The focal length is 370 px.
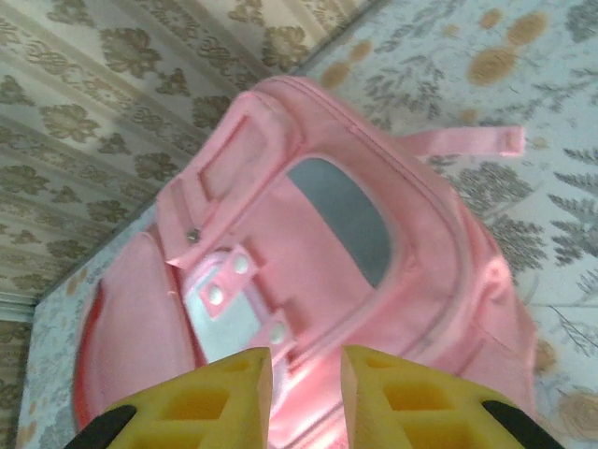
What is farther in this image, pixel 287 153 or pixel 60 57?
pixel 60 57

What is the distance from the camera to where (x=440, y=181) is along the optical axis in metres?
0.223

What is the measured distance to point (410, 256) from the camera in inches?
7.98

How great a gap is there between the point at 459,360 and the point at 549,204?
148 millimetres

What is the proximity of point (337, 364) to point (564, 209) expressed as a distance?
203mm

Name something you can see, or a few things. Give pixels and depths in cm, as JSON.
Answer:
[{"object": "student bag", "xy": [420, 271], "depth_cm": 20.0}]

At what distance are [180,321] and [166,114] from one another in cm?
35.7

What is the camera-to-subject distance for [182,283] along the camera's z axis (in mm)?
298

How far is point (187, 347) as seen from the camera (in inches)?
10.36

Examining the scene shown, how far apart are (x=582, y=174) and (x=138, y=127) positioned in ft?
1.739

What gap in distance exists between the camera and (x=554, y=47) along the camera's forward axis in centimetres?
30.4

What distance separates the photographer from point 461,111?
335mm

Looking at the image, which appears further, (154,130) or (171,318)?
(154,130)

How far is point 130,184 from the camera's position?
61.6 cm

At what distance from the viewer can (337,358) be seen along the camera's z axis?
0.648ft

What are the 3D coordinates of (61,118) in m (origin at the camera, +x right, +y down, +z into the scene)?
(-0.327, -0.144, 0.490)

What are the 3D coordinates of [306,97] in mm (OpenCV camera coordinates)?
(4, -104, 301)

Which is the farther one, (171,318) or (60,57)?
(60,57)
